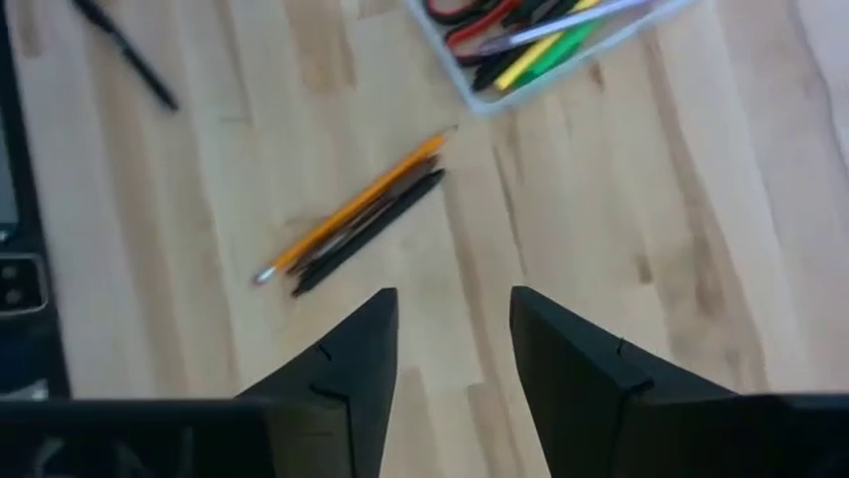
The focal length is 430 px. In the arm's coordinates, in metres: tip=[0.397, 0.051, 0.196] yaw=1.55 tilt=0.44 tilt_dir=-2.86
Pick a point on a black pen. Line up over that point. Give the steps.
Black pen: pixel (374, 230)
Where the gripper would land: (476, 282)
Gap right in the image ≈ -0.074 m
Gap up in the image ≈ 0.038 m
Image right, in the arm's axes = (cos(yaw), sin(yaw)) = (cos(1.55), sin(1.55)) = (0.021, 1.000)
Image up, in the arm's axes = (-sin(yaw), cos(yaw)) = (-1.000, 0.021)
Move = gap right × image right + gap up × image up = -0.074 × (0.021, 1.000) + 0.038 × (-1.000, 0.021) = (-0.040, -0.073) m
Target = tip + move = (0.397, 0.051) + (-0.040, -0.073) = (0.357, -0.022) m
Length of the move = √((-0.040)² + (-0.073)²) = 0.083 m
Lined up before the move (within 0.02 m)? 0.083 ≥ 0.02, so no
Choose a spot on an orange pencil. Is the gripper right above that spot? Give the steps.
Orange pencil: pixel (360, 205)
Where the gripper would land: (476, 282)
Gap right in the image ≈ -0.085 m
Gap up in the image ≈ 0.057 m
Image right, in the arm's axes = (cos(yaw), sin(yaw)) = (cos(1.55), sin(1.55)) = (0.021, 1.000)
Image up, in the arm's axes = (-sin(yaw), cos(yaw)) = (-1.000, 0.021)
Move = gap right × image right + gap up × image up = -0.085 × (0.021, 1.000) + 0.057 × (-1.000, 0.021) = (-0.059, -0.084) m
Target = tip + move = (0.397, 0.051) + (-0.059, -0.084) = (0.338, -0.033) m
Length of the move = √((-0.059)² + (-0.084)²) = 0.103 m
Lined up (within 0.02 m)? 0.103 ≥ 0.02, so no
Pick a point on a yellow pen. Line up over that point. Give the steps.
Yellow pen: pixel (544, 41)
Where the gripper would land: (476, 282)
Gap right in the image ≈ 0.049 m
Gap up in the image ≈ 0.171 m
Image right, in the arm's axes = (cos(yaw), sin(yaw)) = (cos(1.55), sin(1.55)) = (0.021, 1.000)
Image up, in the arm's axes = (-sin(yaw), cos(yaw)) = (-1.000, 0.021)
Move = gap right × image right + gap up × image up = 0.049 × (0.021, 1.000) + 0.171 × (-1.000, 0.021) = (-0.170, 0.053) m
Target = tip + move = (0.397, 0.051) + (-0.170, 0.053) = (0.227, 0.104) m
Length of the move = √((-0.170)² + 0.053²) = 0.178 m
Lined up before the move (within 0.02 m)? 0.178 ≥ 0.02, so no
